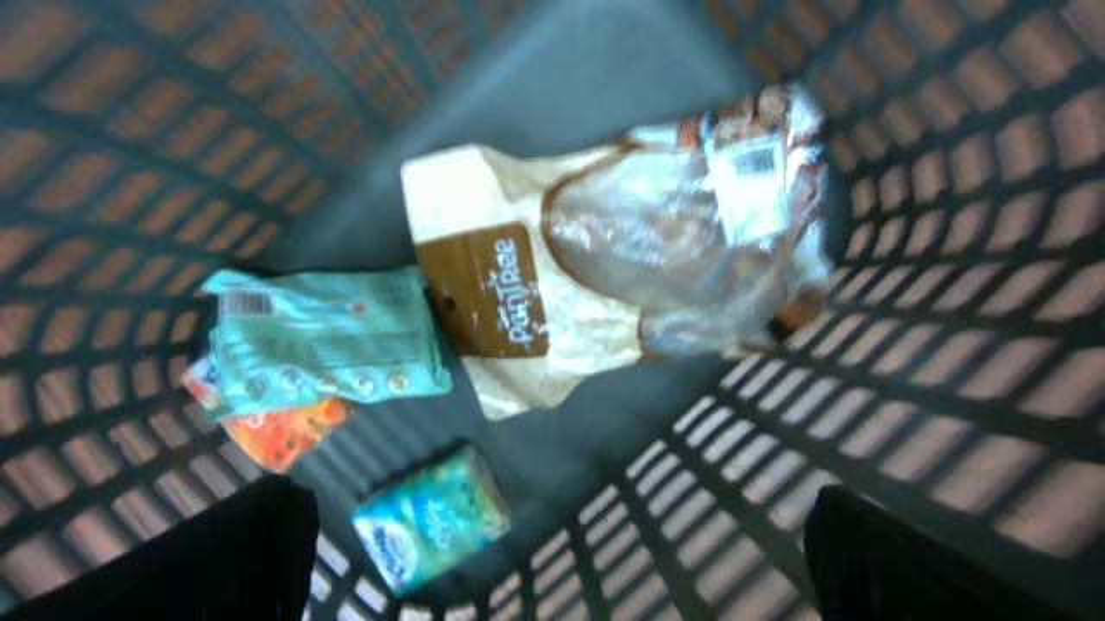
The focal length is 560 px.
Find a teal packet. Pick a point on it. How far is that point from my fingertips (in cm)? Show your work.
Where the fingertips would meet: pixel (549, 510), depth ~ 9.5 cm
Teal packet: pixel (320, 335), depth ~ 29.2 cm
Forward = object depth - fingertip depth = 29.2 - 9.5 = 19.7 cm
Right of the fingertips ~ -12.2 cm
Down from the fingertips ~ -2.1 cm
Total distance = sqrt(forward**2 + right**2 + down**2) = sqrt(19.7**2 + (-12.2)**2 + (-2.1)**2) = 23.3 cm
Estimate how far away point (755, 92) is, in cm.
32.0
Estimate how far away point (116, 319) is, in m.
0.257
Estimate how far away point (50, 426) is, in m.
0.227
